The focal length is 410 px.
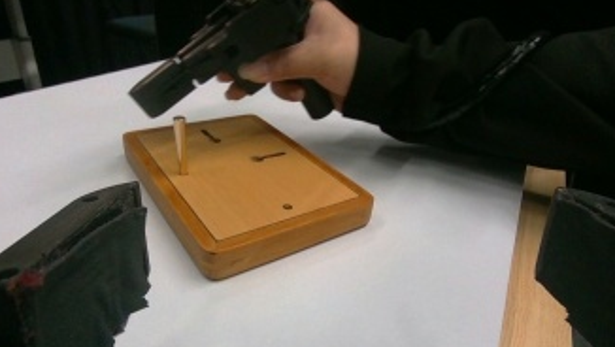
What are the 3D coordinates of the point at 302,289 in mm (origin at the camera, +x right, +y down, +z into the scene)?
(-3, 63, 221)

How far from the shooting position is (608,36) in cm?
29.3

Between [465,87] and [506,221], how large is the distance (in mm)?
104

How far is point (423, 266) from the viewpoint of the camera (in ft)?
0.809

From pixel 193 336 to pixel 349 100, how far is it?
205mm

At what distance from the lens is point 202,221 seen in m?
0.233

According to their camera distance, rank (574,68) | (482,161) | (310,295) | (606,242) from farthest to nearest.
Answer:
(482,161) > (574,68) > (310,295) > (606,242)

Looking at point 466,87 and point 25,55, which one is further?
point 25,55

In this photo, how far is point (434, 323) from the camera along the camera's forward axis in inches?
8.17

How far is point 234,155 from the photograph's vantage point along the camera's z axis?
308mm

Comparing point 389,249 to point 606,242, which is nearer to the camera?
point 606,242

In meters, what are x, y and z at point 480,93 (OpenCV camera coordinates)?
(0.127, -0.059, 0.303)

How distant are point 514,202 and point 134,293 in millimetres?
313

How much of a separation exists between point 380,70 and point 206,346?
0.222m

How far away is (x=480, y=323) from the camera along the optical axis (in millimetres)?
210

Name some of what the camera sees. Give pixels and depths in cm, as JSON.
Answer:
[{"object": "board", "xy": [251, 187], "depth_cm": 27.0}]

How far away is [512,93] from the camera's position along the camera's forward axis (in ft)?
0.993

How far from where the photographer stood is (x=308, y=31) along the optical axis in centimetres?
30.1
